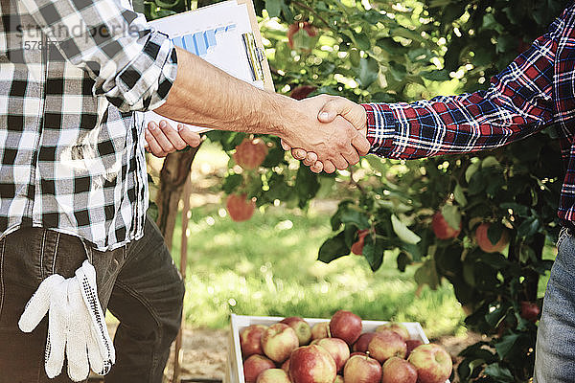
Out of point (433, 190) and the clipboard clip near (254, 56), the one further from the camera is point (433, 190).
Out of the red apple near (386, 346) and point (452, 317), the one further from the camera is point (452, 317).
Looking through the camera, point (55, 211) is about 1.65 metres away.
